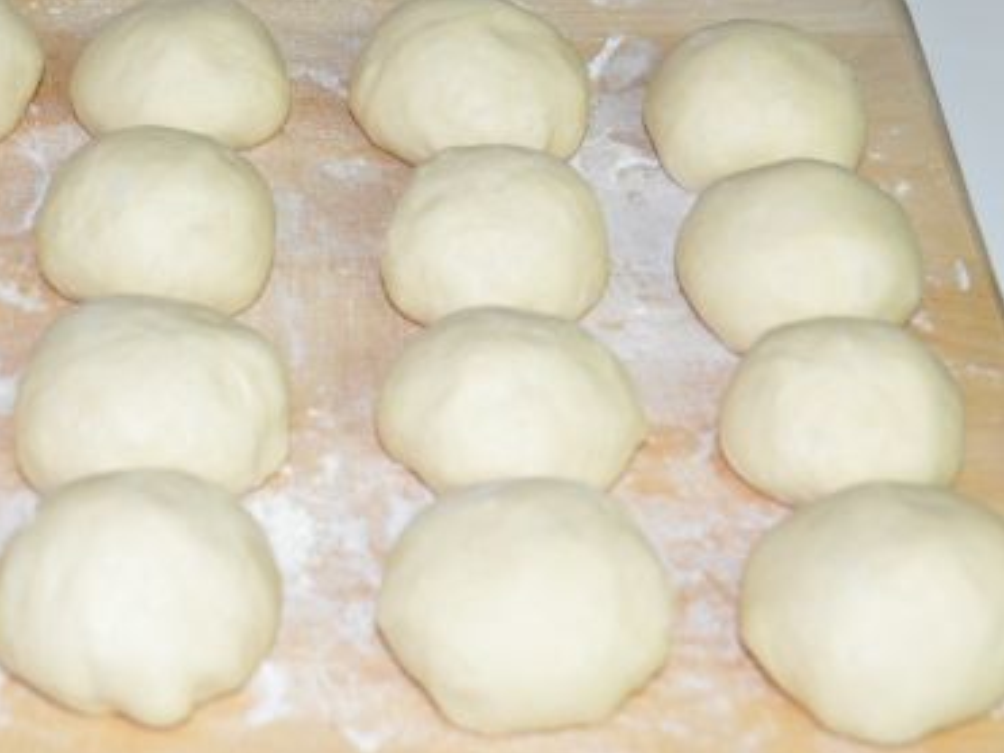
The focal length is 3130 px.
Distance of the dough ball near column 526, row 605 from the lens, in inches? Approximately 29.1 in
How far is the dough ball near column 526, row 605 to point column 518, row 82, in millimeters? Approximately 205 mm
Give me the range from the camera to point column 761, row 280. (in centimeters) Approximately 83.8 cm
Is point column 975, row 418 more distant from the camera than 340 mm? Yes
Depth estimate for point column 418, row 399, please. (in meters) Approximately 0.806 m
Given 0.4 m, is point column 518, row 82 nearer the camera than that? No
